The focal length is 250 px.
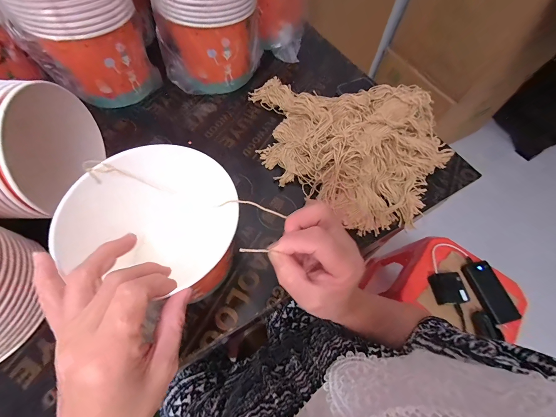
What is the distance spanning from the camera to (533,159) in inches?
66.03

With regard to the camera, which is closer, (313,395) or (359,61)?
(313,395)

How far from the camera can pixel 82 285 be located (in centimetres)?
17.5

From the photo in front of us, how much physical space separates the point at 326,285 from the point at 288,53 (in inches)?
23.31

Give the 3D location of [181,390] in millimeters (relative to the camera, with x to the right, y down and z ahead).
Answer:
(-190, 359, 497)

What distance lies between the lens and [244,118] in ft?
1.632

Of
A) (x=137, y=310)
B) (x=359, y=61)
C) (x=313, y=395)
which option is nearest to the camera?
(x=137, y=310)

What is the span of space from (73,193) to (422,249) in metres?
0.856

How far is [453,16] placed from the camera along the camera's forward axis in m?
0.950

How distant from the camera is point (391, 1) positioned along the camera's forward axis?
111.8cm

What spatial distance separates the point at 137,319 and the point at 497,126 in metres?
2.323

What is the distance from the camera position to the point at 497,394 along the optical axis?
0.617 feet

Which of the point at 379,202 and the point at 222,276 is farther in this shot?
the point at 379,202

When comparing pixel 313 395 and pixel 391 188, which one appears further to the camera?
pixel 391 188

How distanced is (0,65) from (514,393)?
74.1 cm

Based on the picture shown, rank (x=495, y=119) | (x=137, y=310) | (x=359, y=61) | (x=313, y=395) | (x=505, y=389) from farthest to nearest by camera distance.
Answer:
(x=495, y=119) > (x=359, y=61) > (x=313, y=395) > (x=505, y=389) > (x=137, y=310)

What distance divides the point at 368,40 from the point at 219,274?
4.965ft

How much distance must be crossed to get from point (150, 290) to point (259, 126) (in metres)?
0.385

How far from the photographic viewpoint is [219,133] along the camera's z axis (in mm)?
478

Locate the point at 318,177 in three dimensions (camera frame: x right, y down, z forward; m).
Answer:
(0.065, -0.050, 0.401)

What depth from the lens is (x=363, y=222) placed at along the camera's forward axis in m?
0.385

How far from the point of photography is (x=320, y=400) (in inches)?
9.41

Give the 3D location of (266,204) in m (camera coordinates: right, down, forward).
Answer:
(-0.019, -0.006, 0.411)
